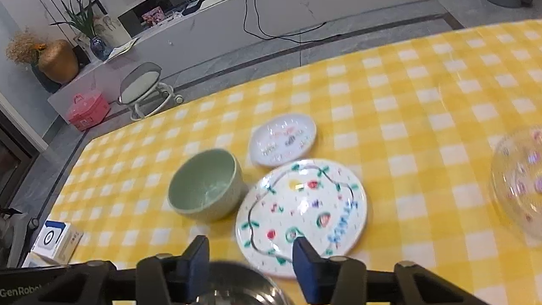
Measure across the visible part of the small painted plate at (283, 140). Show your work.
Real size ≈ 9.5 cm
Edge pixels: (248, 153), (316, 126)
Size in pixels = √((316 − 248)² + (153 − 126)²) = 73 px
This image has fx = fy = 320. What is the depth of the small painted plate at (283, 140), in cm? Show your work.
Distance = focal length × real size ÷ size in pixels = 320 × 9.5 ÷ 73 = 41.6 cm
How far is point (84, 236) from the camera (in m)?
0.480
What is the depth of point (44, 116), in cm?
225.8
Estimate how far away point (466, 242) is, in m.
0.231
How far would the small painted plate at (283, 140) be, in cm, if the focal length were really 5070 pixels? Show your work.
Distance = focal length × real size ÷ size in pixels = 5070 × 9.5 ÷ 73 = 659.8 cm
